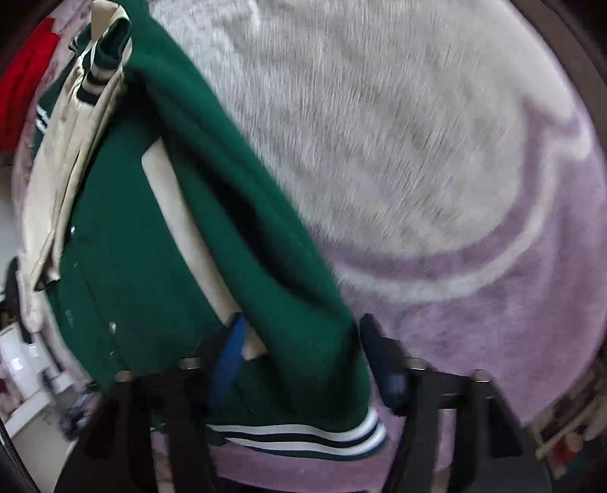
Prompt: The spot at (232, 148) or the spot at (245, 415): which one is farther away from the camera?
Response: the spot at (245, 415)

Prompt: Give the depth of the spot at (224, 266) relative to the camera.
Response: ~4 inches

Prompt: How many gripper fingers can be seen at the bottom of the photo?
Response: Two

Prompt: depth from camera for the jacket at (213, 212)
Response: ~4 inches

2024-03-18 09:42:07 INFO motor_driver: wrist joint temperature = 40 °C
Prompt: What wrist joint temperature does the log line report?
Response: 40 °C

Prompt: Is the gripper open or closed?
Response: The gripper is open.

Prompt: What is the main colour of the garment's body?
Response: Dark green

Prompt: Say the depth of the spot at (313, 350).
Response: ~4 inches

